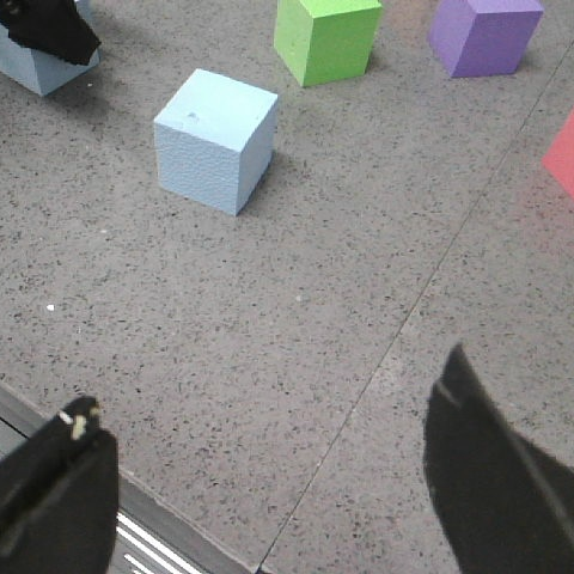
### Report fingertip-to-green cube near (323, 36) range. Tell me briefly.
Approximately 405 mm.

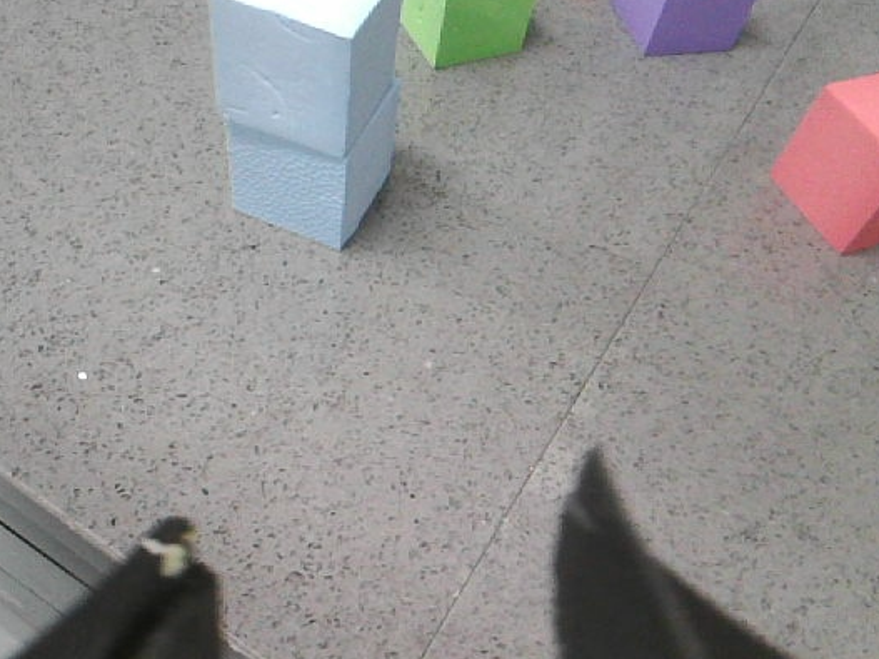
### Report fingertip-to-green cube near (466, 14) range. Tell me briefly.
Approximately 412 mm.

